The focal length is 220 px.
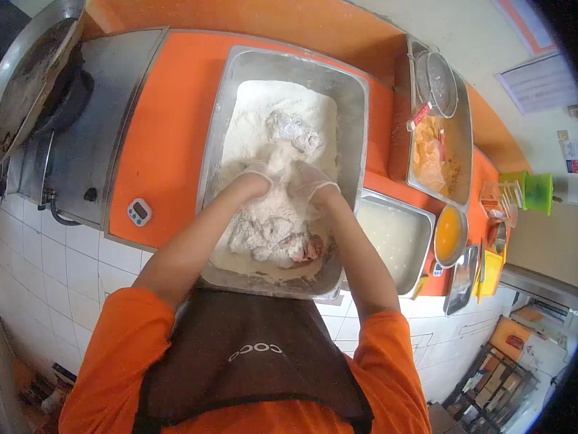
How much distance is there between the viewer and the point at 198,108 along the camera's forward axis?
1.808 feet

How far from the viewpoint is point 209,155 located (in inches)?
15.27

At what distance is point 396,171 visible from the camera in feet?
2.117

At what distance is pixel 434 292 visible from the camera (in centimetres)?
73.7

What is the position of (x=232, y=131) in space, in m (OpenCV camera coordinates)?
(-0.133, -0.210, 0.503)

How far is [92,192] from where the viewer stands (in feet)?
1.438

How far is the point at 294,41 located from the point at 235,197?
719mm

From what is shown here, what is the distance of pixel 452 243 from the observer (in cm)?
73.2

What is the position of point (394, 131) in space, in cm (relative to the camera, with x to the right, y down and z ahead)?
(35.5, -27.5, 63.1)

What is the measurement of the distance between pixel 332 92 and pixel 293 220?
1.199 feet

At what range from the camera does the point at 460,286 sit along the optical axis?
76.8cm

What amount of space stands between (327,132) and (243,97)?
0.804 feet

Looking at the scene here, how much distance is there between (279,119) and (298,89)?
135 millimetres

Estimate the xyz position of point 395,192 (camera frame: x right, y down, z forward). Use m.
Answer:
(0.335, -0.074, 0.639)

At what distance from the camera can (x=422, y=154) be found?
615 mm

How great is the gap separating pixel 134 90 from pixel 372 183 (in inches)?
29.91

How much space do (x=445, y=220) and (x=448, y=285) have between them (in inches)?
12.45

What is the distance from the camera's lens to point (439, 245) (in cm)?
71.3
